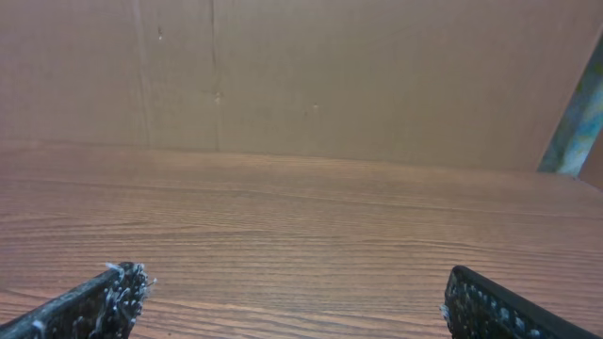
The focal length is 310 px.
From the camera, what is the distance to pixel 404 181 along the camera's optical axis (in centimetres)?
55.6

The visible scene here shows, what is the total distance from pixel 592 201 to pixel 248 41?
0.663m

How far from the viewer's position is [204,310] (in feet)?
0.961

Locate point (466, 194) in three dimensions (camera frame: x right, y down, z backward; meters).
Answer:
(0.289, 0.045, -0.524)

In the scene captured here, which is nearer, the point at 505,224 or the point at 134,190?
the point at 505,224

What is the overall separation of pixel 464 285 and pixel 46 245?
0.448 metres

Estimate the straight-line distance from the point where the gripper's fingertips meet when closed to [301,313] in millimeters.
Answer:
226

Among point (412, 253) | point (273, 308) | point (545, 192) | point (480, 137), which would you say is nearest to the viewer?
point (273, 308)

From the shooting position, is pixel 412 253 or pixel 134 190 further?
pixel 134 190

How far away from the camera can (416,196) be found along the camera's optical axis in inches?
20.14

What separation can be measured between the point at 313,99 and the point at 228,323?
425 millimetres

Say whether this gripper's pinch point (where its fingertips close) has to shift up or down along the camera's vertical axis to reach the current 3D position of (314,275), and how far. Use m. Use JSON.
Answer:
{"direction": "down", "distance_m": 0.085}

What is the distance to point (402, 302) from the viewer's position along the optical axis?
1.024 ft

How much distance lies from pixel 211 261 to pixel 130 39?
45.3cm

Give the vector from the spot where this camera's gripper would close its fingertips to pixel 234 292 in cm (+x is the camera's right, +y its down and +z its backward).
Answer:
(-6.6, 9.3, -21.8)

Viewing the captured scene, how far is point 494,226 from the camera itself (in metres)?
0.443

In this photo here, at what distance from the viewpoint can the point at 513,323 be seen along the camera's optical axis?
2.66 inches

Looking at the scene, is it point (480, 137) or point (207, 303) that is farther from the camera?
point (480, 137)

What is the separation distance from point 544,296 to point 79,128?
81.7 centimetres

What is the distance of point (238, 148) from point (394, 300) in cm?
43.2

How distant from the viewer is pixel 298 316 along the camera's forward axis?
291 mm

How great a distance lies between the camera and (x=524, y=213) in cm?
47.9

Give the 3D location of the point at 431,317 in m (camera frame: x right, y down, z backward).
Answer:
(0.129, 0.146, -0.296)

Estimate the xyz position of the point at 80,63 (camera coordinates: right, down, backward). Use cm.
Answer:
(-41.8, -20.0, -57.9)

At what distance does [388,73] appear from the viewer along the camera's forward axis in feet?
1.849

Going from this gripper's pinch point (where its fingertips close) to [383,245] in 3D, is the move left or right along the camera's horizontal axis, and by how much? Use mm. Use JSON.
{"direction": "right", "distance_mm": 110}

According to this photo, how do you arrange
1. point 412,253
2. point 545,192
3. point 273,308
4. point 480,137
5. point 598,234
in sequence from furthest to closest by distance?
point 480,137 → point 545,192 → point 598,234 → point 412,253 → point 273,308
